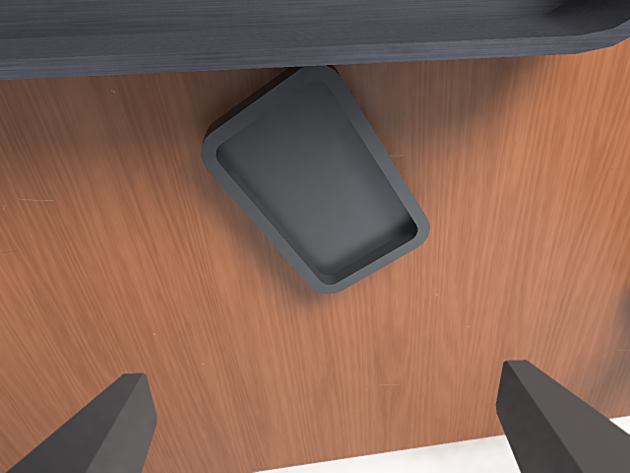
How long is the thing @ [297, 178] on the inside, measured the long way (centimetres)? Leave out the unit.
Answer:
8.7
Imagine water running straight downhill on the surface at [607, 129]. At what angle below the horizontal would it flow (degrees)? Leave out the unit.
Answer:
0
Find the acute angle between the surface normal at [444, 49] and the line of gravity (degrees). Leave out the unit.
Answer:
0
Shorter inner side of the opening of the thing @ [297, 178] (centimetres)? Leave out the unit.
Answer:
5.3
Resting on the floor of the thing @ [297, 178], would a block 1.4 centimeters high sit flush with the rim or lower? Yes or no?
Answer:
no
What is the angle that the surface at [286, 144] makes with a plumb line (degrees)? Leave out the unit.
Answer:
90
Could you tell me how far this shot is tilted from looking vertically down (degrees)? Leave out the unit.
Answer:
33
